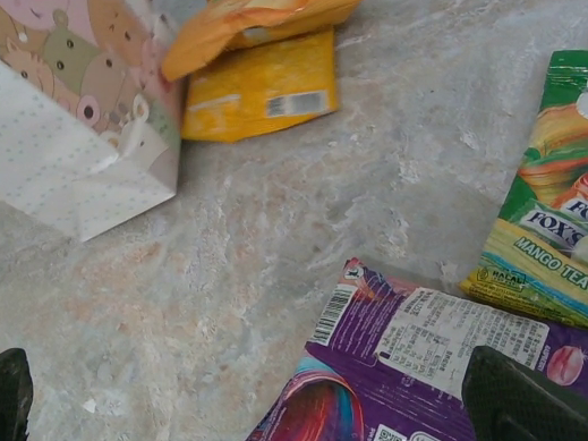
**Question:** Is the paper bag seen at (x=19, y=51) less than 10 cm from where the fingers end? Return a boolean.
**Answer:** false

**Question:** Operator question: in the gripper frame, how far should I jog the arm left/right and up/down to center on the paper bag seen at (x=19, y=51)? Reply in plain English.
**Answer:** In the end effector's frame, pointing the fingers straight at the paper bag seen at (x=19, y=51) calls for a shift of 12.9 cm left and 4.5 cm up.

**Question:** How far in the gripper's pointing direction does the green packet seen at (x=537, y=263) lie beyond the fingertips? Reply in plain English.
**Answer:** 9.9 cm from the fingertips.

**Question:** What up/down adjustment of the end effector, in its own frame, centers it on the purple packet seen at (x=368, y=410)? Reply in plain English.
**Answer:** In the gripper frame, the vertical correction needed to align with the purple packet seen at (x=368, y=410) is 9.0 cm down.

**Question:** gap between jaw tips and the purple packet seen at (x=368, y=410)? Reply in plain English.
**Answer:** The fingertips are 12.3 cm from the purple packet seen at (x=368, y=410).

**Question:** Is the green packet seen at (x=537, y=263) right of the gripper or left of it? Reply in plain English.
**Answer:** The answer is right.

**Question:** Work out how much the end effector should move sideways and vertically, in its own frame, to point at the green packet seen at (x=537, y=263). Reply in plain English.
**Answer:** The sideways and vertical offset from the gripper's axis to the green packet seen at (x=537, y=263) is 13.1 cm right and 3.5 cm down.

